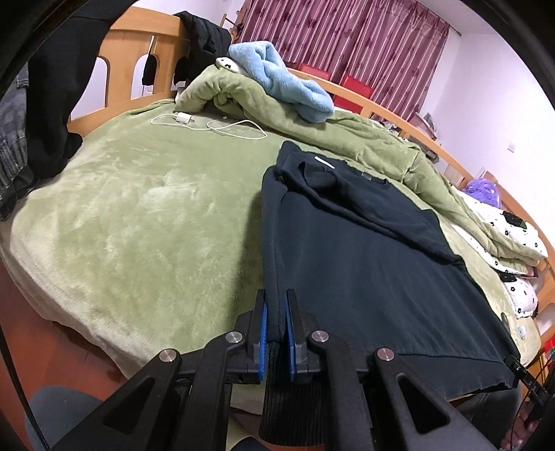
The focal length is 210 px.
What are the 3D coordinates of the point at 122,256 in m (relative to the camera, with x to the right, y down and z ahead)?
(-0.163, 0.017, 0.186)

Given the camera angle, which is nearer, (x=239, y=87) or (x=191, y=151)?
(x=191, y=151)

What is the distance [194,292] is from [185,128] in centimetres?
49.5

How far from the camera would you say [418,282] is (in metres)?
0.284

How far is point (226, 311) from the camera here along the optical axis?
19.1 cm

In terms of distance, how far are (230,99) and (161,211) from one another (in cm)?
58.9

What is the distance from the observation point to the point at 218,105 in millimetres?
612

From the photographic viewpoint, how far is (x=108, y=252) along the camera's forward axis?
0.601 feet

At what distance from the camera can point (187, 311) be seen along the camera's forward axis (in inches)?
6.98

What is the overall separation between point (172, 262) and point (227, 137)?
1.374 feet

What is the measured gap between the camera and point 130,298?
16.3 centimetres

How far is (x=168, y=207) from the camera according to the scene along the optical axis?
259 millimetres

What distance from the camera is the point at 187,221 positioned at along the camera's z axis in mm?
251

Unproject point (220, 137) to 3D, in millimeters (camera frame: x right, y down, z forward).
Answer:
(-137, -264, 490)

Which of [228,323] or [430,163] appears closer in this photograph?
[228,323]

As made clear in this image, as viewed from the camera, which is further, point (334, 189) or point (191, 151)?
point (191, 151)

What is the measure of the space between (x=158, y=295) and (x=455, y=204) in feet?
3.237

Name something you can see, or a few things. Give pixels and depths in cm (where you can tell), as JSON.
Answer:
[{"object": "green bed cover", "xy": [138, 214], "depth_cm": 23.2}, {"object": "dark navy sweatshirt", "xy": [375, 277]}, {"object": "bunched green quilt", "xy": [291, 116], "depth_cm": 63.0}, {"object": "light blue towel", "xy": [284, 77], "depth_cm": 54.8}]
